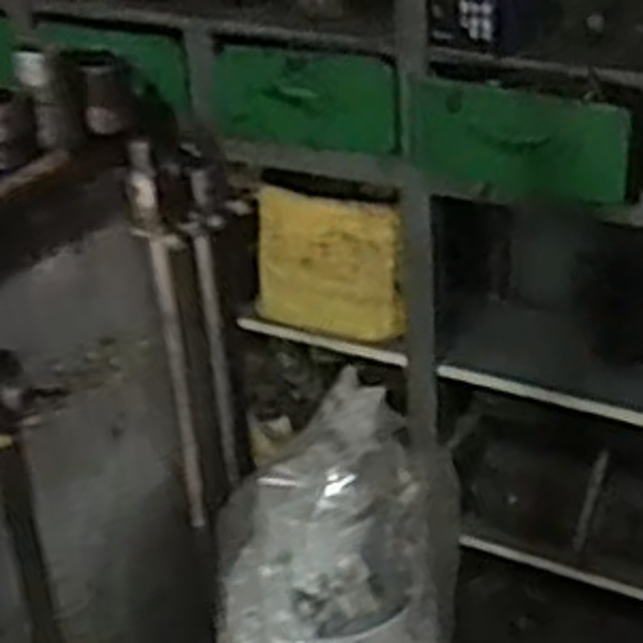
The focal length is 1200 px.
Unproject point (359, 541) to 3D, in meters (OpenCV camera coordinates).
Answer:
(0.022, 0.128, 0.691)

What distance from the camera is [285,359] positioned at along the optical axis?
6.026 feet

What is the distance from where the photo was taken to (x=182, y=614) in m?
0.832

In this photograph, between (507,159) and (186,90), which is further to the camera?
(186,90)

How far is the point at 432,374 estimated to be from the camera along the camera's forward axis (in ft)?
5.317

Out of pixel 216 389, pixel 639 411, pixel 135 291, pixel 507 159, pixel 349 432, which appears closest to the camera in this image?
pixel 349 432

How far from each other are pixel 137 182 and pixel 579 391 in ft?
3.354

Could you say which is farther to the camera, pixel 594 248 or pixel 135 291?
pixel 594 248

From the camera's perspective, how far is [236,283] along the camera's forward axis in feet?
5.835

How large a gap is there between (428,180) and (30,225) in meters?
0.866

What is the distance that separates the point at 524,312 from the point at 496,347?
7.2cm

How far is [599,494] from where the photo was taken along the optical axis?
1621 millimetres

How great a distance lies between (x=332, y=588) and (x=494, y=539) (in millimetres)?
1117

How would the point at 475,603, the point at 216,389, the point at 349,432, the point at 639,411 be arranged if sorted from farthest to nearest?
the point at 475,603 > the point at 639,411 > the point at 216,389 > the point at 349,432

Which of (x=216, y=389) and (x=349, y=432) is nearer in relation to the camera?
(x=349, y=432)

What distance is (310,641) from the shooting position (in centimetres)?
69.3

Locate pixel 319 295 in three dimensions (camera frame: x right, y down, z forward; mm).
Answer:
(-2, -35, 1685)

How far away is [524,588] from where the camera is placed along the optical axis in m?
1.834

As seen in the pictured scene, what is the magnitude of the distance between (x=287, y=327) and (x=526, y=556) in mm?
493

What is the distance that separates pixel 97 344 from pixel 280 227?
937 mm

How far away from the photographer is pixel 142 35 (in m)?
1.576

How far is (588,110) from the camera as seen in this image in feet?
4.106

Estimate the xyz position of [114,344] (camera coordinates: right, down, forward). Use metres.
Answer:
(-0.127, 0.015, 0.749)
